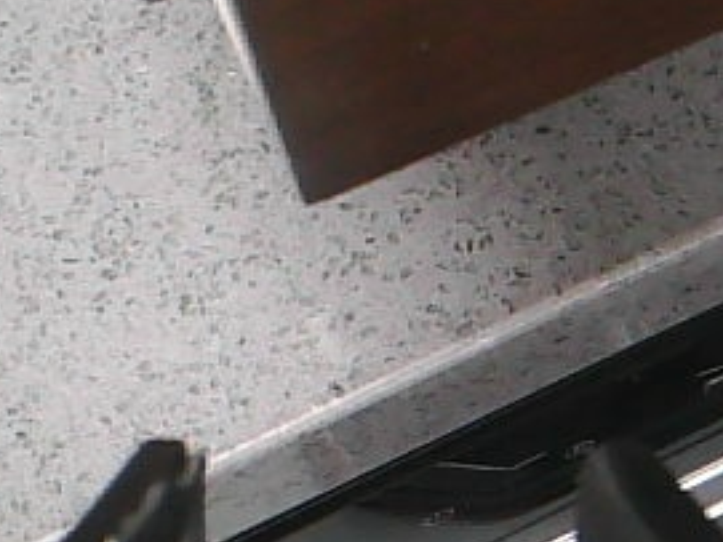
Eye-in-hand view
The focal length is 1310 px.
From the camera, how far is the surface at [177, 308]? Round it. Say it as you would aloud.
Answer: eleven inches
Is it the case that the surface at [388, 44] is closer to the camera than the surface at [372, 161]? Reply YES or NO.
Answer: YES
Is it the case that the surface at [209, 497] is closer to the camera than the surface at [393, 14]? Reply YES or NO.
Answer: NO
